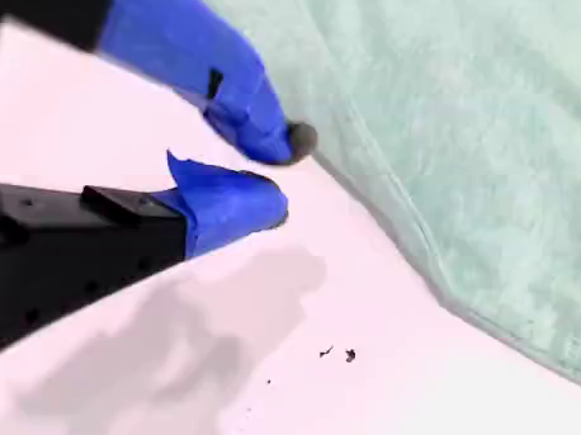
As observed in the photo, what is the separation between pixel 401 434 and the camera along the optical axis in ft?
0.479

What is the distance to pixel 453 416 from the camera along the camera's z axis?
14.4 cm

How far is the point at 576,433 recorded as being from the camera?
0.447 ft

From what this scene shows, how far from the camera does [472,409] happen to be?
144 millimetres

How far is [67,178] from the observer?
0.661ft

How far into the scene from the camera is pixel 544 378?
0.142 metres
